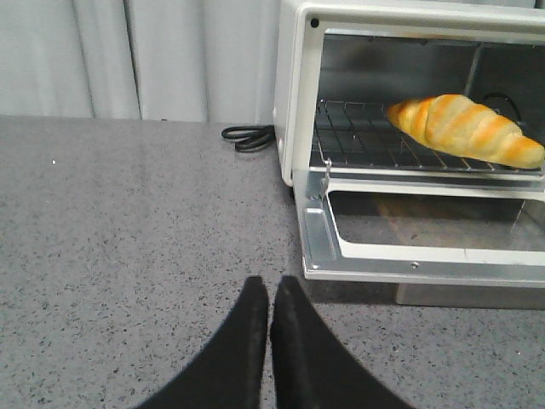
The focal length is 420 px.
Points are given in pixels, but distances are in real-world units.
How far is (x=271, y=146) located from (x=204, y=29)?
20.9cm

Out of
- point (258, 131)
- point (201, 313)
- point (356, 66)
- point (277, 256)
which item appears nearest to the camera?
point (201, 313)

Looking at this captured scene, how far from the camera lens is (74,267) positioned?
1.150 feet

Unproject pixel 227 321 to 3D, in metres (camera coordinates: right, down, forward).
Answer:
(-0.009, 0.028, 0.087)

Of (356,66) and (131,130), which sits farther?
(131,130)

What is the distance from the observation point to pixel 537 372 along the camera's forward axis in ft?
0.928

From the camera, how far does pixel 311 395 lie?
0.205 ft

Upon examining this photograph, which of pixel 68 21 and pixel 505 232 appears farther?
pixel 68 21

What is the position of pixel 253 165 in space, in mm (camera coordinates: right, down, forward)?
(-26, -29, 550)

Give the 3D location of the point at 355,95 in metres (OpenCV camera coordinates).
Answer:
(0.118, -0.131, 0.603)

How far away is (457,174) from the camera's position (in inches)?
18.02

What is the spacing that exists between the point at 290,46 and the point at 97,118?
40.0 centimetres

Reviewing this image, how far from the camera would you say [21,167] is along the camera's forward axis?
19.89 inches

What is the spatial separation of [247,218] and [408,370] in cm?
21.1

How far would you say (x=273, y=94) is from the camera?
0.676 m

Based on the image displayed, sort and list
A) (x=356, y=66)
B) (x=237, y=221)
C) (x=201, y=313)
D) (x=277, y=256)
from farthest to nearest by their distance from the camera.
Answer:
1. (x=356, y=66)
2. (x=237, y=221)
3. (x=277, y=256)
4. (x=201, y=313)

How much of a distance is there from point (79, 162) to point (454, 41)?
44.2 cm

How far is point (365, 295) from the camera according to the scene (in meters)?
0.340

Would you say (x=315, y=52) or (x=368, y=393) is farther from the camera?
(x=315, y=52)

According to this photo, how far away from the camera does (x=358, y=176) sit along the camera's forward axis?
442 mm

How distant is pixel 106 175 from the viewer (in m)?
0.500

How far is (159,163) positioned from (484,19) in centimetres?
38.9

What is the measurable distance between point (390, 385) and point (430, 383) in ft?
0.087
